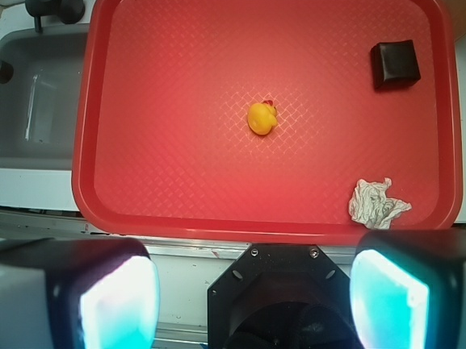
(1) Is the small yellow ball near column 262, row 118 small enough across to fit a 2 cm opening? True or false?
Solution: False
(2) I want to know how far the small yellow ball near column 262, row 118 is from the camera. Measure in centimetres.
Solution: Around 27.6 cm
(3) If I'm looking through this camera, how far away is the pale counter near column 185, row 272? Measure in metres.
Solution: Around 0.288 m
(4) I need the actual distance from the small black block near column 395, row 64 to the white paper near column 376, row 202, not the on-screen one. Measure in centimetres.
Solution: Around 15.0 cm
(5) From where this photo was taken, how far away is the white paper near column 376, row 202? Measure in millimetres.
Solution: Around 260 mm
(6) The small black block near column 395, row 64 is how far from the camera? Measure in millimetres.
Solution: Around 278 mm
